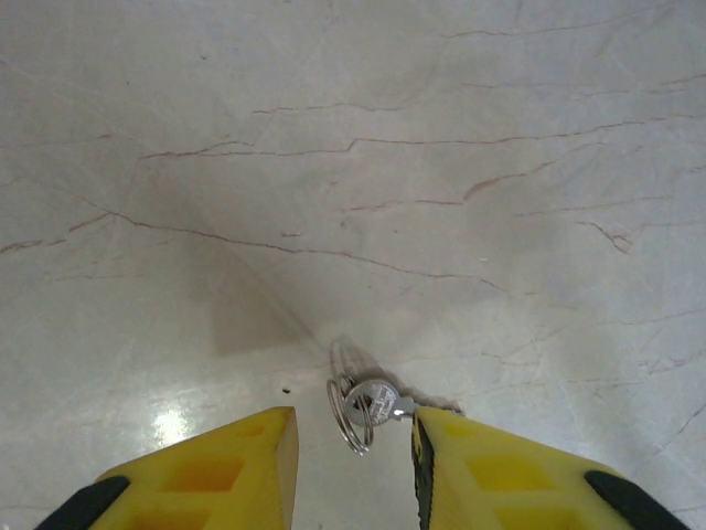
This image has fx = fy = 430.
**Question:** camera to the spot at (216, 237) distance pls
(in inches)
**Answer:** 4.3 inches

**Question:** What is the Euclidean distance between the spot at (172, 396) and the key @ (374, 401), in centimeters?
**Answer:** 5.7 centimeters

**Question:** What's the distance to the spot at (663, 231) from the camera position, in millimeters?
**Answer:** 136 millimeters

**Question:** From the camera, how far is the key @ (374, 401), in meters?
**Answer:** 0.128 meters

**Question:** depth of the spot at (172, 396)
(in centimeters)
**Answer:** 11.6 centimeters

